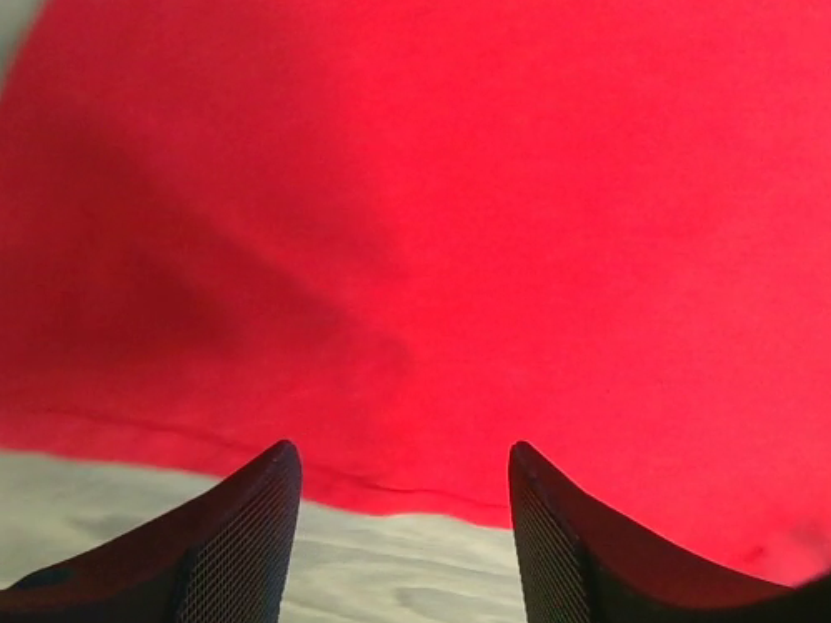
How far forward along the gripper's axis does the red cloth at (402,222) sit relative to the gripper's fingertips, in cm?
5.6
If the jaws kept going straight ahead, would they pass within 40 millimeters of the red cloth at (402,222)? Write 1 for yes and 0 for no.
1
